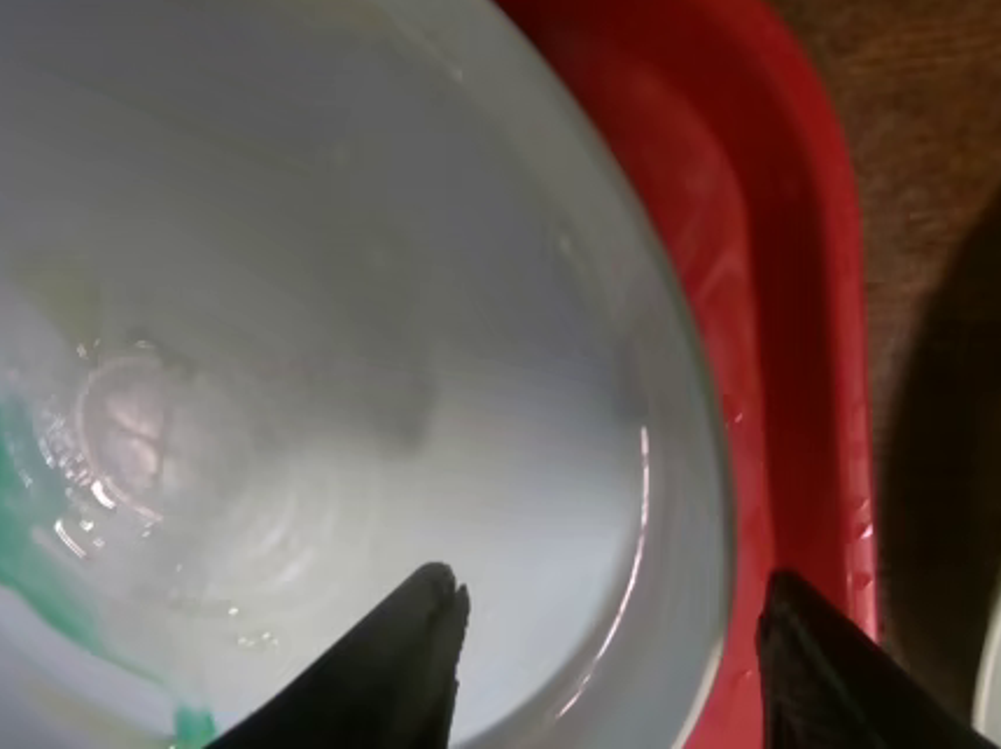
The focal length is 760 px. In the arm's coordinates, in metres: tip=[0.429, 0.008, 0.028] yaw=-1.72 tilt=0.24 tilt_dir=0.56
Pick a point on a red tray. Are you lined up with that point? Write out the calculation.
Red tray: at (666, 45)
Where the gripper would land: (629, 511)
Gap right in the image ~ 0.004 m
Gap up in the image ~ 0.069 m
Image right, in the arm's axes = (cos(yaw), sin(yaw)) = (cos(-1.72), sin(-1.72)) = (-0.149, -0.989)
Image up, in the arm's axes = (-sin(yaw), cos(yaw)) = (0.989, -0.149)
Move = gap right * image right + gap up * image up = 0.004 * (-0.149, -0.989) + 0.069 * (0.989, -0.149) = (0.068, -0.014) m
Goal = tip + move = (0.429, 0.008) + (0.068, -0.014) = (0.497, -0.006) m
Distance to move = sqrt(0.068**2 + (-0.014)**2) = 0.069 m
Lined up (within 0.02 m)? 0.069 >= 0.02, so no
